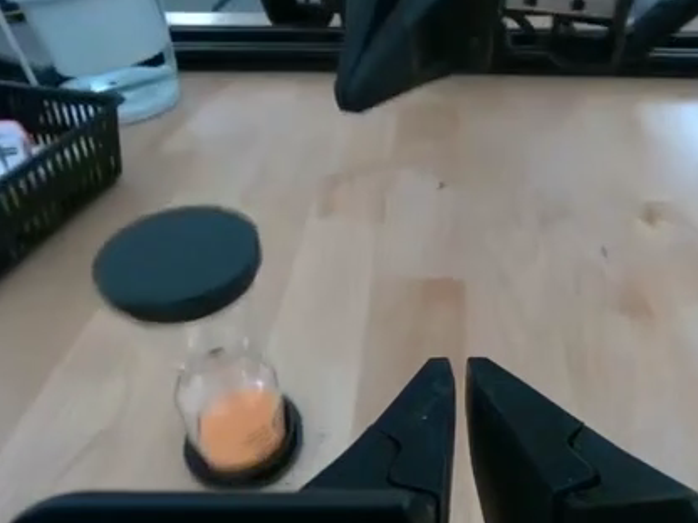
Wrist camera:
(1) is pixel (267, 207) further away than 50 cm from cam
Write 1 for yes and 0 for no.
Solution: 0
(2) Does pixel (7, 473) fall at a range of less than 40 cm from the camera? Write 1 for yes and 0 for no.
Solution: 1
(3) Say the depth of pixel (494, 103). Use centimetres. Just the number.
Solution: 44.6
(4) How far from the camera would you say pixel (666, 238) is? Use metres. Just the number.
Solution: 0.298
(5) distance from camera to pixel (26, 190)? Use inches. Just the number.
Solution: 12.2
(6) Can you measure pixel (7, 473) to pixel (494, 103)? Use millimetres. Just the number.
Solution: 401
